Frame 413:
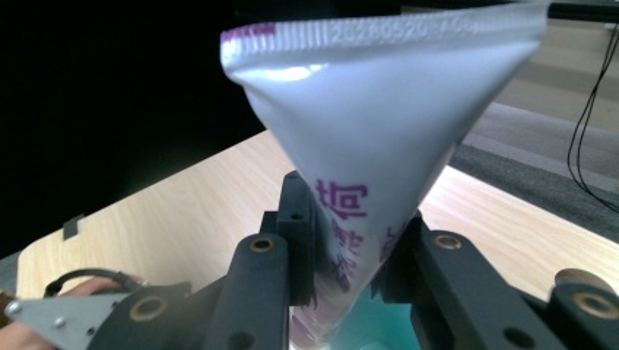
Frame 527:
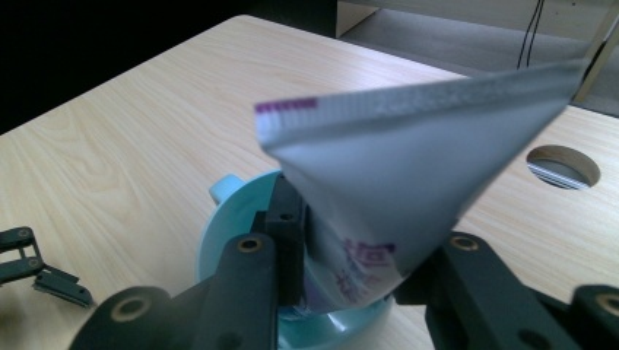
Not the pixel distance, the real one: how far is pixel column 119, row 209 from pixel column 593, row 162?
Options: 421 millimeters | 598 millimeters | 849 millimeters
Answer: 421 millimeters
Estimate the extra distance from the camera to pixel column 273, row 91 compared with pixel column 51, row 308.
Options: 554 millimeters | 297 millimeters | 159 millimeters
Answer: 159 millimeters
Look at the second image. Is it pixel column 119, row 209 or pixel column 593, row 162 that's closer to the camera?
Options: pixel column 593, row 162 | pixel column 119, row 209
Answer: pixel column 593, row 162
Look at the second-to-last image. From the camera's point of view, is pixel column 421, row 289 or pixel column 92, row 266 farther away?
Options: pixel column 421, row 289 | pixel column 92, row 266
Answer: pixel column 92, row 266
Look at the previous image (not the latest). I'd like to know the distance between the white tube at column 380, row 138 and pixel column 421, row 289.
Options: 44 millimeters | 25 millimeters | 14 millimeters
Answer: 44 millimeters
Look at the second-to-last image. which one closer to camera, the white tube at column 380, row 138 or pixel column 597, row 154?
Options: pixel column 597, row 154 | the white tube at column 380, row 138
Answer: the white tube at column 380, row 138
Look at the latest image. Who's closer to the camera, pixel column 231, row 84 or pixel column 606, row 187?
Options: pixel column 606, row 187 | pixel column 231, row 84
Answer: pixel column 606, row 187
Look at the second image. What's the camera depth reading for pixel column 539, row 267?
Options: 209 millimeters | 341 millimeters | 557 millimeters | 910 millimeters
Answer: 209 millimeters
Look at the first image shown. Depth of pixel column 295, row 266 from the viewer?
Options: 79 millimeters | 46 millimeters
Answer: 79 millimeters
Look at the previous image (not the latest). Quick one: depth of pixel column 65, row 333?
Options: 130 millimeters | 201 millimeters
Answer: 201 millimeters
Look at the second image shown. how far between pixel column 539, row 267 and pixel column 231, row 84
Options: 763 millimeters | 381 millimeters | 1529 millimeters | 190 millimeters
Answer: 381 millimeters
